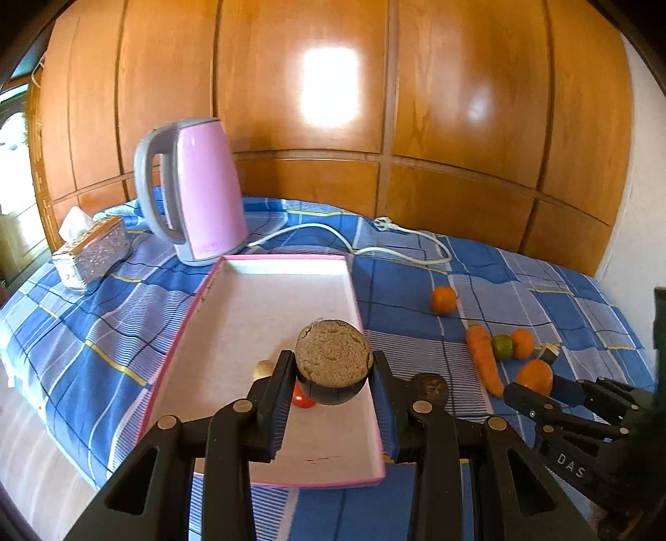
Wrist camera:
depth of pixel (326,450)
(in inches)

About 6.8 in from the camera.

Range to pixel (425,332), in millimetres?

Depth: 296 mm.

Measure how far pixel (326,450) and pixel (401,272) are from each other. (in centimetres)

Straight line: 28.4 cm.

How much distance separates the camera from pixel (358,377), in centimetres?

Approximately 10.3 cm.

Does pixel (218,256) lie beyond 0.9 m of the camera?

nope

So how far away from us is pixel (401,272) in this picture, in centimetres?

Roughly 38.5 cm.

